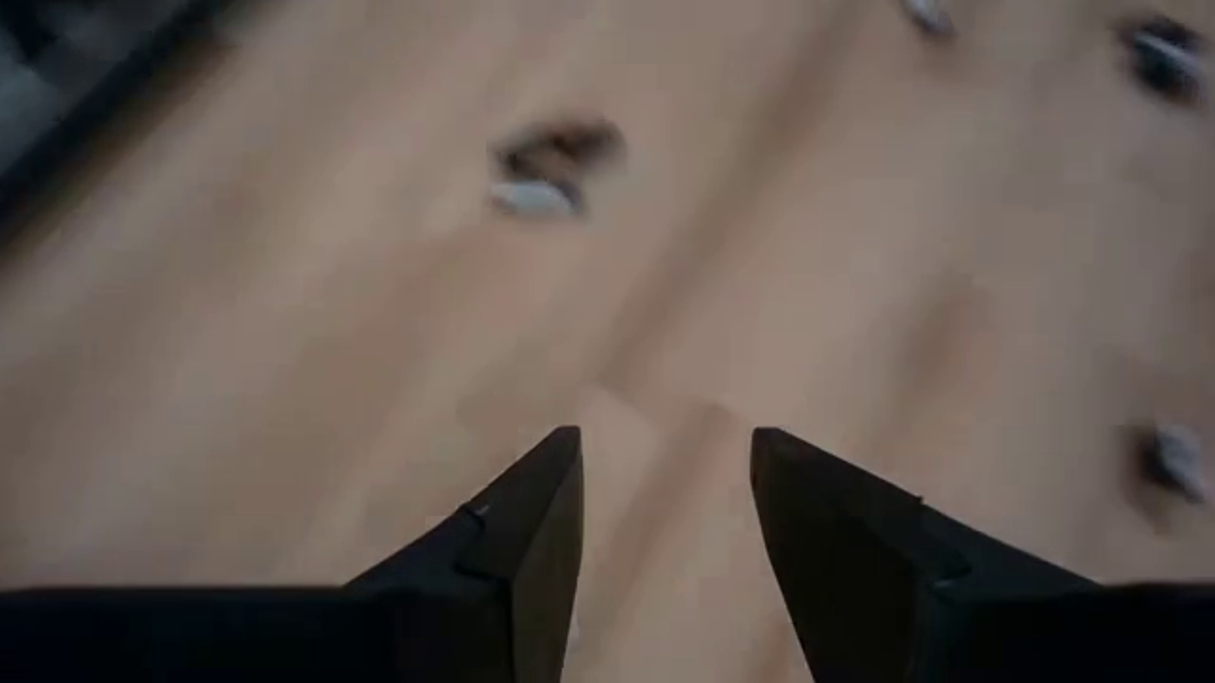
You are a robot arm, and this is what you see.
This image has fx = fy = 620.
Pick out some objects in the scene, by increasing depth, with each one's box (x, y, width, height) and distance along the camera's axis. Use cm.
small white object: [490, 180, 87, 36]; 30.5 cm
small black and white object: [490, 116, 133, 102]; 30.7 cm
small black and white object: [1137, 425, 72, 80]; 33.1 cm
small white object: [1158, 425, 51, 78]; 33.3 cm
small black and white object: [1118, 15, 88, 86]; 38.1 cm

